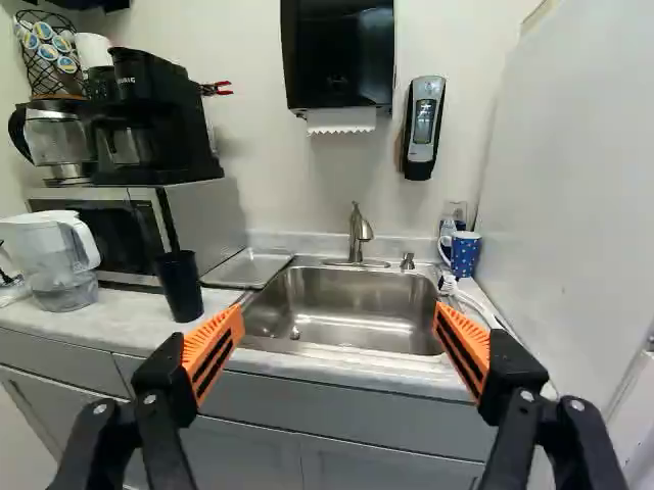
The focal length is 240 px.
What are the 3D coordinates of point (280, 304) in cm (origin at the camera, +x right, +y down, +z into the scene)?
(-20.3, 18.1, 88.8)

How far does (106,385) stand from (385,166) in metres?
1.06

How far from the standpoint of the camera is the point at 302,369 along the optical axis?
19.17 inches

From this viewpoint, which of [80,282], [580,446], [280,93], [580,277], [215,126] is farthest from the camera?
[215,126]

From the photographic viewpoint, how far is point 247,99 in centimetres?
89.1

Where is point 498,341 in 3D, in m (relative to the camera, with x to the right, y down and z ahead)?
(0.085, 0.045, 0.128)

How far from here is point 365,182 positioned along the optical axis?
36.73 inches

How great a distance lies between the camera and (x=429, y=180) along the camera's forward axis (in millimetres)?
889

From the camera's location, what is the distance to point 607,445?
83 mm

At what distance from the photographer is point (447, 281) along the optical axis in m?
0.71

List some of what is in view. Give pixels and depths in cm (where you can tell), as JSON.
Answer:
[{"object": "blue mug", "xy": [463, 254], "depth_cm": 79.0}, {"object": "clear pitcher", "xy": [61, 271]}, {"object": "steel sink", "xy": [353, 306], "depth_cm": 93.4}, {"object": "faucet", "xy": [359, 240], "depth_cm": 86.2}, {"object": "soap dispenser", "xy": [422, 128], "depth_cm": 75.6}, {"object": "microwave", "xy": [209, 219], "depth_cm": 82.2}]

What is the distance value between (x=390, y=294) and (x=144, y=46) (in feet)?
4.24

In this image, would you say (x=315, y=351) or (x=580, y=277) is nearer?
(x=580, y=277)

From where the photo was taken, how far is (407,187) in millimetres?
913

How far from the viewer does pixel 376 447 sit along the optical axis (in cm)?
52.4

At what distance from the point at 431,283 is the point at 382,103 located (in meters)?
0.56

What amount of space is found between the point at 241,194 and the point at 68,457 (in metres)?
1.05

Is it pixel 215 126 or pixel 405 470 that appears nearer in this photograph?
pixel 405 470
